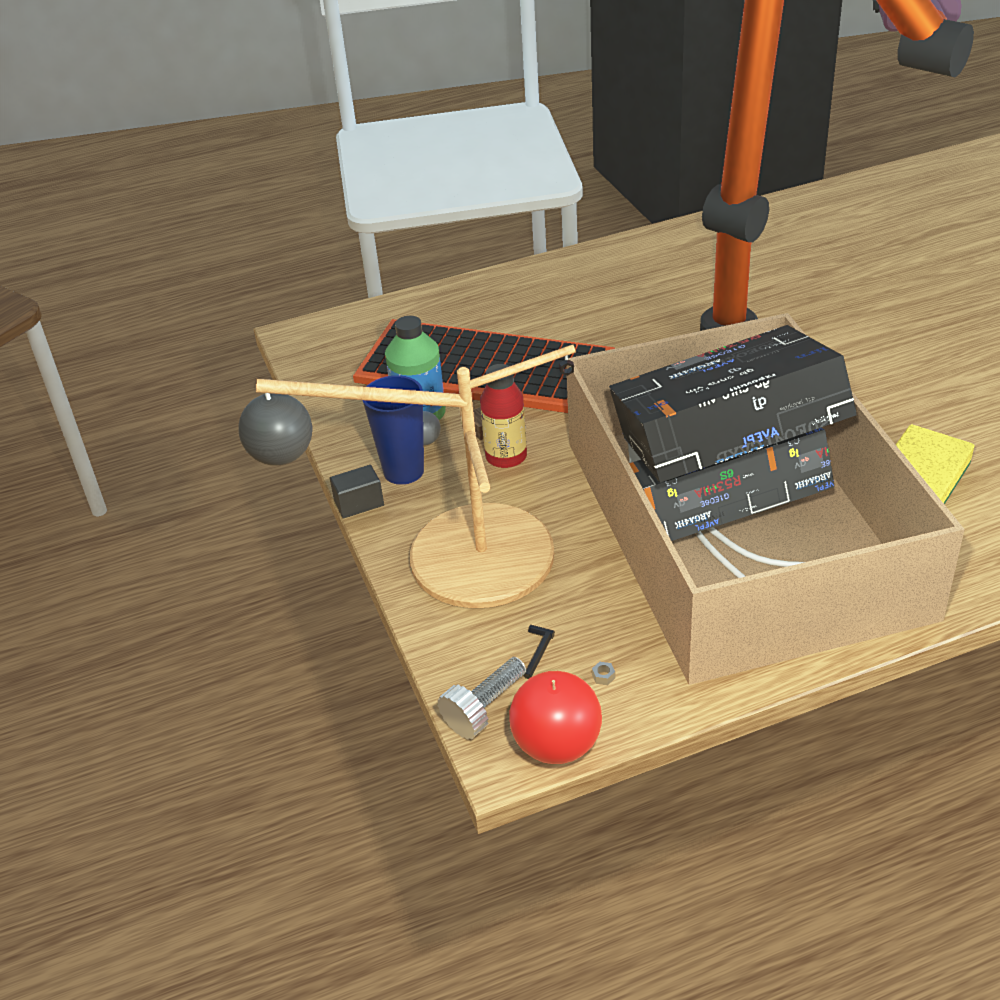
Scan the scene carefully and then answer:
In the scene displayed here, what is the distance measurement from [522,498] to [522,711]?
14.12 inches

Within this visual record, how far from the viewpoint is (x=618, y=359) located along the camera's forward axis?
1412 mm

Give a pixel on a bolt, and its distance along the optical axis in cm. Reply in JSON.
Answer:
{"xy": [472, 704], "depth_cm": 114.1}

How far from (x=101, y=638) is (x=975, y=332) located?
1.490 m

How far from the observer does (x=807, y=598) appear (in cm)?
116.2

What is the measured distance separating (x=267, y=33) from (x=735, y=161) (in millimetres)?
2602

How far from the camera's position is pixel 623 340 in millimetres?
1631

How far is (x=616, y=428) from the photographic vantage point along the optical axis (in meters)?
1.474

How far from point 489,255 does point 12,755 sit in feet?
5.388

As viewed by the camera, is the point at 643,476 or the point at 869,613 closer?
the point at 869,613

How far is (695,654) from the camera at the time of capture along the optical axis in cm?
117.1

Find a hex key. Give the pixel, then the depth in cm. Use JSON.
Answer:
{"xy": [539, 649], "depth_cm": 123.2}

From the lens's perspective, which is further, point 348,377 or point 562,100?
point 562,100

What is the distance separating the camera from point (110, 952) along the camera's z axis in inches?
69.28

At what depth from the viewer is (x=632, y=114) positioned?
308.2 centimetres

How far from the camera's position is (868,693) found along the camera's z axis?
2.012 m

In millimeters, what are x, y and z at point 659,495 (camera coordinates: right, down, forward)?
(159, -4, 1277)

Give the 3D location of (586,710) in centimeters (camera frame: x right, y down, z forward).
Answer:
(7.4, 18.1, 110.2)

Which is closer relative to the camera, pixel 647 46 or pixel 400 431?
pixel 400 431
